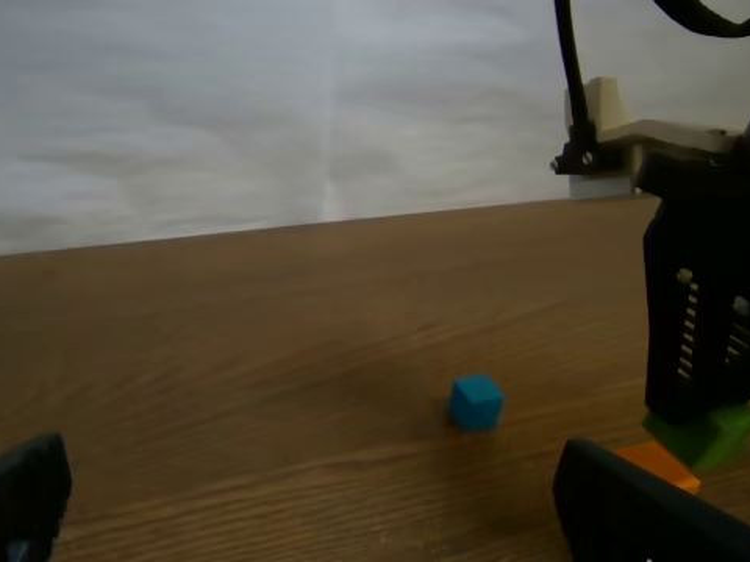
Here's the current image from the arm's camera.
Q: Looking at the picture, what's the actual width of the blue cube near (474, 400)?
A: About 3.6 centimeters across.
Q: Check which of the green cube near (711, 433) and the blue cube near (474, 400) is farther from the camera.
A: Farther: the blue cube
